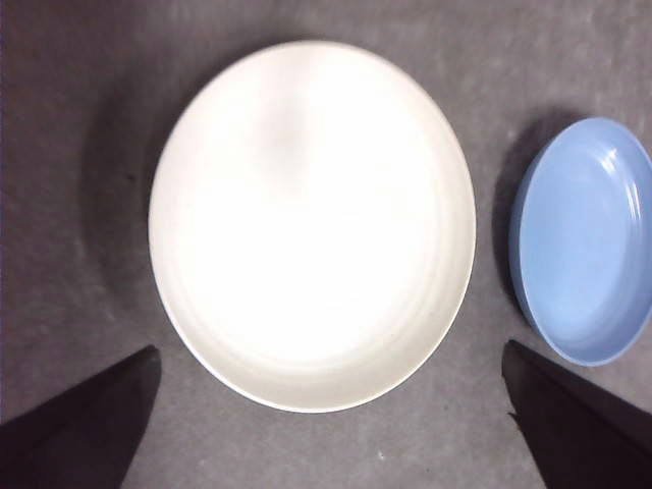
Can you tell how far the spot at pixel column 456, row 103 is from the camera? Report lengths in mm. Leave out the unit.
336
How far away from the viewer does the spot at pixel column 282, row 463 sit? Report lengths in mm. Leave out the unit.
272
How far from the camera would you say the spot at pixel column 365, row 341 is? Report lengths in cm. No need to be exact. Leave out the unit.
29
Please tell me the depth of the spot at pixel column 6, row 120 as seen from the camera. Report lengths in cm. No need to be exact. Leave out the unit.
21
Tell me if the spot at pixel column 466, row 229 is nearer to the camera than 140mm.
No
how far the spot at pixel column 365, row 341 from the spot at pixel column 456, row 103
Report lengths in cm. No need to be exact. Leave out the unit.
18
